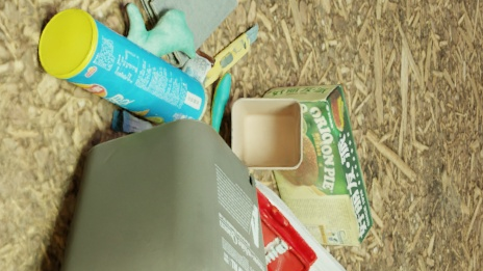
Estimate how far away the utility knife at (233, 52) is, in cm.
126.2
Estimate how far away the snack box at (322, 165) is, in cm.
138.5
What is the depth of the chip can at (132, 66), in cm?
102.3
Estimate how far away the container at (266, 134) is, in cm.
125.7
